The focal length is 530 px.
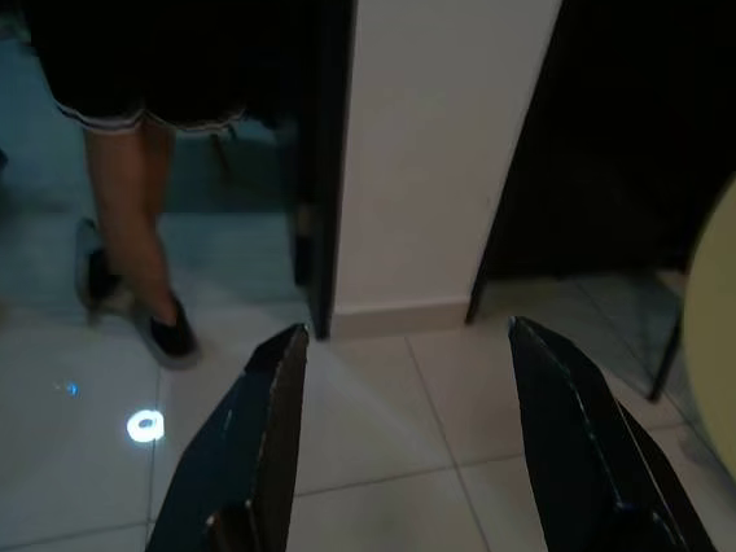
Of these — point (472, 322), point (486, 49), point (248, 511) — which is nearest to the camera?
point (248, 511)

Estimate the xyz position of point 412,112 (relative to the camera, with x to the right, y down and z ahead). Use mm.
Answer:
(74, -271, 877)

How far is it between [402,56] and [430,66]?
0.169ft

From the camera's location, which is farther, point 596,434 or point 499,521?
point 499,521

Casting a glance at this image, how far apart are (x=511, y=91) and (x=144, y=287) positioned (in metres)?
0.716

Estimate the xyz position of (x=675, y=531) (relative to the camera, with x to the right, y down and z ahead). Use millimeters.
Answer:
(37, 30, 63)

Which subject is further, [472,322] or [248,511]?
[472,322]

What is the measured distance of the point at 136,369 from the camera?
1.008 metres

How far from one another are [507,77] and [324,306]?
0.541m

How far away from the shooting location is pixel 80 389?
3.152 ft

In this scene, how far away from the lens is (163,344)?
1.021m

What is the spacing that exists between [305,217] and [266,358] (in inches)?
37.94

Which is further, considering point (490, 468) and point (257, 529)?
point (490, 468)

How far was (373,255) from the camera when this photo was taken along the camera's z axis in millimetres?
1056

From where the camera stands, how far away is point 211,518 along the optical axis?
6.4 centimetres

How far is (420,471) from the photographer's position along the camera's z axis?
0.929m

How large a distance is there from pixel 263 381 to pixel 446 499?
904 mm

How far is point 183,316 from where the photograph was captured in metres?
1.033

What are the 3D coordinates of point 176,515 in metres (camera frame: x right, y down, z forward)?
(-0.024, 0.030, 0.066)

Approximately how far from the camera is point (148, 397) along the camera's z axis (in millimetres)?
968

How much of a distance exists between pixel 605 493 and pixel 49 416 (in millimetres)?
1050

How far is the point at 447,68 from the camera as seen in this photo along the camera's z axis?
2.764 ft

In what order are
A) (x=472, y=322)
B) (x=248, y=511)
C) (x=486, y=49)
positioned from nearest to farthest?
(x=248, y=511), (x=486, y=49), (x=472, y=322)
